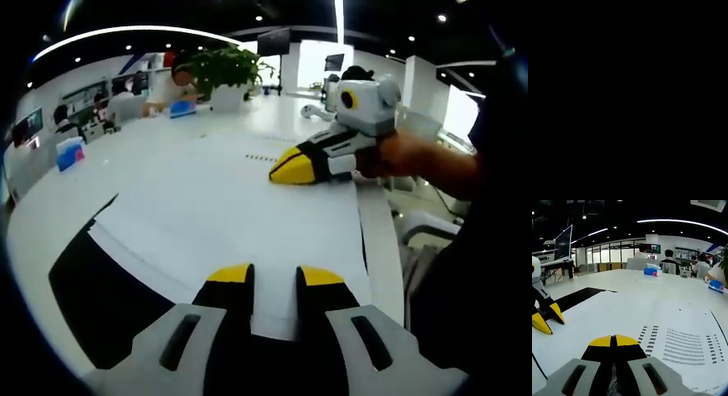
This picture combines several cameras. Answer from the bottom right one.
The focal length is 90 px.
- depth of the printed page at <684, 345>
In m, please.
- I'd say 0.11 meters.
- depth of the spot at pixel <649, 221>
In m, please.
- I'd say 2.78 meters.
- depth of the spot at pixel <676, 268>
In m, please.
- I'd say 1.90 meters.
